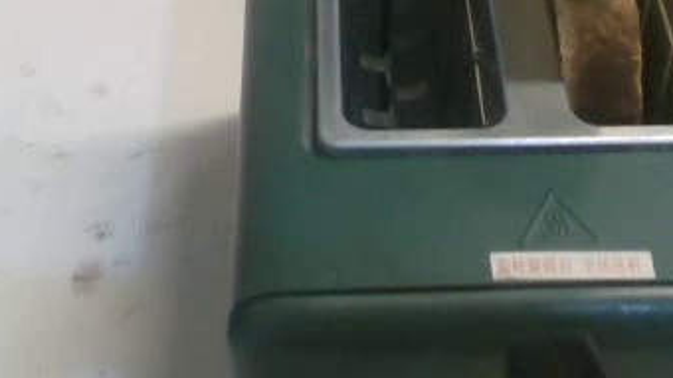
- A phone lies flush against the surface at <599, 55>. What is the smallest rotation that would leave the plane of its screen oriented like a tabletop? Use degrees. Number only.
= 60
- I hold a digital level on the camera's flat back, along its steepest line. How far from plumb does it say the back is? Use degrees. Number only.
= 49
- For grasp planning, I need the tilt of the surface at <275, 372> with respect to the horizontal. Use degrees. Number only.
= 89
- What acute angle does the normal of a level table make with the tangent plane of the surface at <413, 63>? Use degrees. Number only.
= 60
